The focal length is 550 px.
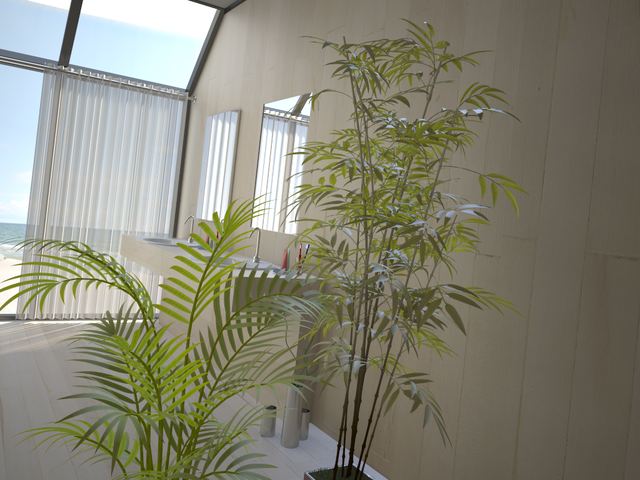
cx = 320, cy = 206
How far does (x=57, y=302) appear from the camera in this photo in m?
4.60

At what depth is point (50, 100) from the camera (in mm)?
4477

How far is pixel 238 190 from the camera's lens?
4.08 m

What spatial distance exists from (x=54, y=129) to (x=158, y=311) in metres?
1.81

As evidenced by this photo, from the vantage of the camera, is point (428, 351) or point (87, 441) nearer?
point (428, 351)

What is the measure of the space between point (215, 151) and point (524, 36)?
9.62 ft

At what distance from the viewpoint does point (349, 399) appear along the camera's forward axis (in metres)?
2.71

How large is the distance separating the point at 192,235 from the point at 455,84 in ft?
4.93

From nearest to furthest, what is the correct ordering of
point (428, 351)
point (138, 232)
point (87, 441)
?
point (428, 351) < point (87, 441) < point (138, 232)

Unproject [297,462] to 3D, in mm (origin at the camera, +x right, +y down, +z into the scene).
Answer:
(-102, 1150, 2485)

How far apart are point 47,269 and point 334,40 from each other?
3.04 meters

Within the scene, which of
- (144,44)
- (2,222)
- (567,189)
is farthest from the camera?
(144,44)

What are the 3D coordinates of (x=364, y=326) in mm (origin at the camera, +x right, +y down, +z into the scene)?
(143, 384, 1776)

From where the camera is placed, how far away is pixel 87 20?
1398cm

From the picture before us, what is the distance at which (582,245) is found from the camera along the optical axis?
1.77 metres

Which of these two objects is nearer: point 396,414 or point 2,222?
point 396,414

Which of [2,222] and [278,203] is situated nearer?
[278,203]

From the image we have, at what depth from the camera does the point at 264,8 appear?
4.00 meters

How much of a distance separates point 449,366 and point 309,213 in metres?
1.31

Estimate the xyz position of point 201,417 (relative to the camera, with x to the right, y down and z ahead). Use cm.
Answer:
(-29, 52, 137)

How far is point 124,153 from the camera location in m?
4.82

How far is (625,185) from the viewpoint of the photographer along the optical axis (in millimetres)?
1672

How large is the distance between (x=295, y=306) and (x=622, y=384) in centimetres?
163
